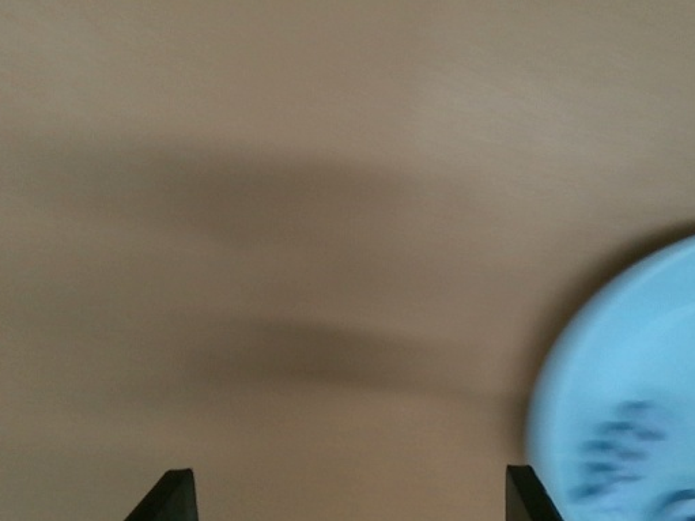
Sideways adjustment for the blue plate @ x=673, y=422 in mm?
154 mm right
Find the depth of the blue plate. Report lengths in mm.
257 mm
